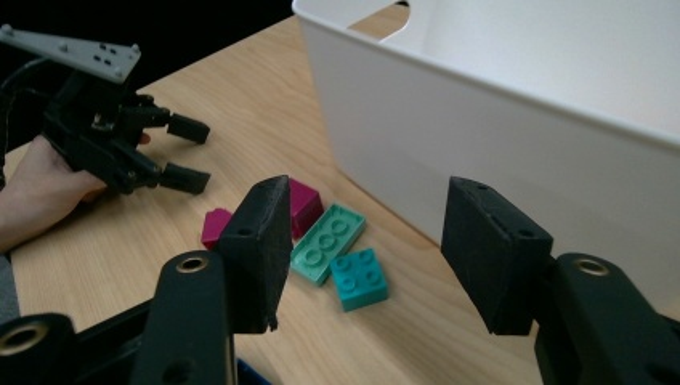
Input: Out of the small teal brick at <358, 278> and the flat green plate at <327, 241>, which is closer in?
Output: The small teal brick
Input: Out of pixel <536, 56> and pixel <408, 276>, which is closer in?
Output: Pixel <408, 276>
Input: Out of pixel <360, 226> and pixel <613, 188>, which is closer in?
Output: Pixel <613, 188>
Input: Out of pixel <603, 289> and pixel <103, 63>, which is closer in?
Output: Pixel <603, 289>
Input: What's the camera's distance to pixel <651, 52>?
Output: Approximately 22.9 cm
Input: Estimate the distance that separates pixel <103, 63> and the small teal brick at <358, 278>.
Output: Approximately 24.8 cm
